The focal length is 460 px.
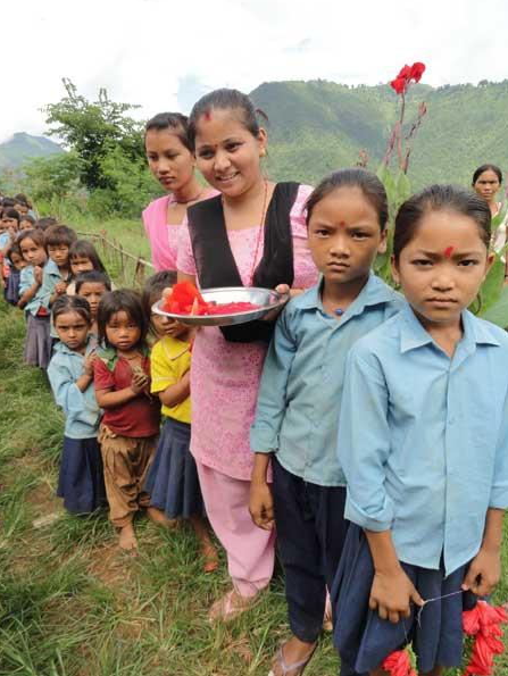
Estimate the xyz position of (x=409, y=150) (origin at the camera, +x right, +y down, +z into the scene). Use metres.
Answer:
(0.55, -0.66, 1.61)

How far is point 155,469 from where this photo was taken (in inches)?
93.9

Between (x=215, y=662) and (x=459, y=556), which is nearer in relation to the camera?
(x=459, y=556)

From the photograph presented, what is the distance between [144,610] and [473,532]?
5.28 feet

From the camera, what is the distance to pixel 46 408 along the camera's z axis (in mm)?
3922

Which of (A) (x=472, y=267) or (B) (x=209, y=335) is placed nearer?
(A) (x=472, y=267)

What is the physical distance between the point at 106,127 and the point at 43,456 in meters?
17.1

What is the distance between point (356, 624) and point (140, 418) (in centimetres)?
153

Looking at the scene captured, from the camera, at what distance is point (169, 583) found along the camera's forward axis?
7.32 ft

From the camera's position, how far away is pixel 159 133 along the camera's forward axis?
2.07 m

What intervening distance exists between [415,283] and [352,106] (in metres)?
46.5

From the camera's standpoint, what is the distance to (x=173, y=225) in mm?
2333

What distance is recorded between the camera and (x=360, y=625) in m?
1.25

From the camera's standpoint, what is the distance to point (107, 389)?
7.82 ft

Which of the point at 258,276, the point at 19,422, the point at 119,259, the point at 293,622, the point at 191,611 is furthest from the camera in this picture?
the point at 119,259

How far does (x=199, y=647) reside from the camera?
75.0 inches

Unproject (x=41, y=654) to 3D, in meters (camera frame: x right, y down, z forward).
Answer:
(-0.86, 1.29, 1.86)

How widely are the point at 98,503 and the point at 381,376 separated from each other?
2.18 m

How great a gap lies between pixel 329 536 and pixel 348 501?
1.16 ft

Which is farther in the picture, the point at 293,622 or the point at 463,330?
the point at 293,622

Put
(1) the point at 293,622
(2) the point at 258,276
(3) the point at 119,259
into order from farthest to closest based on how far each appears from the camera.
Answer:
1. (3) the point at 119,259
2. (1) the point at 293,622
3. (2) the point at 258,276

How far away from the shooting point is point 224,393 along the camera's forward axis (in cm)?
168

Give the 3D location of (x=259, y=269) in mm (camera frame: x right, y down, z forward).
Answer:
(18, -220, 1476)
